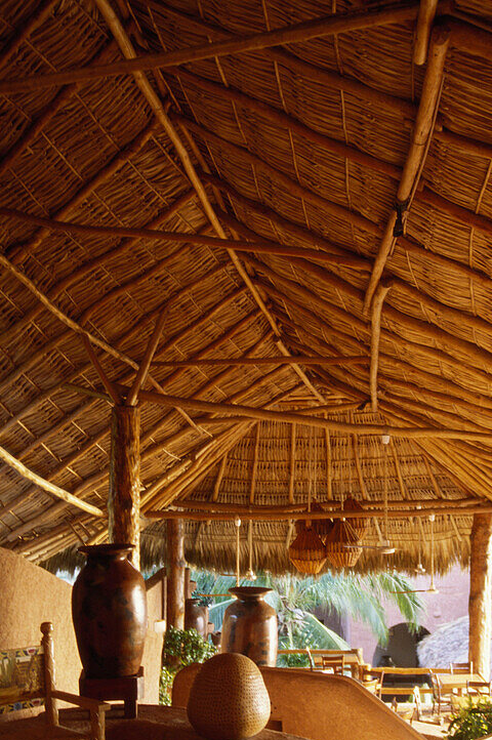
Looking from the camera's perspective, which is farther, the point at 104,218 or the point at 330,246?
the point at 104,218

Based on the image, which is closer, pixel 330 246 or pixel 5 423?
pixel 330 246

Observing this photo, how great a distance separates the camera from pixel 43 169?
587cm

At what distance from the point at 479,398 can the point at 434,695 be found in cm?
428

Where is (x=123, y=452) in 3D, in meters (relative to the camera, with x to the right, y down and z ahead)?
(-1.07, 0.73, 7.18)

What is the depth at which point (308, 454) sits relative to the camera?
449 inches

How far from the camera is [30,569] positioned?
16.8 ft

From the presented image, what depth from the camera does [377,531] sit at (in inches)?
445

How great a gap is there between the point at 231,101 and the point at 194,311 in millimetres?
3149

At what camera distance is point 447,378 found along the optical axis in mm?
6569

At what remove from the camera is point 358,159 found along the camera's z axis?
4066 mm

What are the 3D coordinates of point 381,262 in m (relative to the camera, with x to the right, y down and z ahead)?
(0.79, -0.62, 4.86)

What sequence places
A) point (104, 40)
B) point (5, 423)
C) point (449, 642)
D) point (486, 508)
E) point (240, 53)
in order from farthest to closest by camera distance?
point (449, 642)
point (486, 508)
point (5, 423)
point (104, 40)
point (240, 53)

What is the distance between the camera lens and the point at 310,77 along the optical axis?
3832 millimetres

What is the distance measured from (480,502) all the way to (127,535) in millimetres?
5104

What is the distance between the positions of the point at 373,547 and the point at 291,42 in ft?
19.7

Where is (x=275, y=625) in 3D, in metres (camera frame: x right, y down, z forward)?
(0.26, 2.30, 7.24)

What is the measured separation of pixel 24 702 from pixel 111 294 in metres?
3.71

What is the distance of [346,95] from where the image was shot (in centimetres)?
388

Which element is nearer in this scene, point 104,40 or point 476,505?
point 104,40

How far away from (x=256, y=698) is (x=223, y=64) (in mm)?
3182

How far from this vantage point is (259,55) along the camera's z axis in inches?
160

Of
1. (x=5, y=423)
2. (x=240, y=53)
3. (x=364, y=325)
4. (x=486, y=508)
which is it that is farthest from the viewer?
(x=486, y=508)
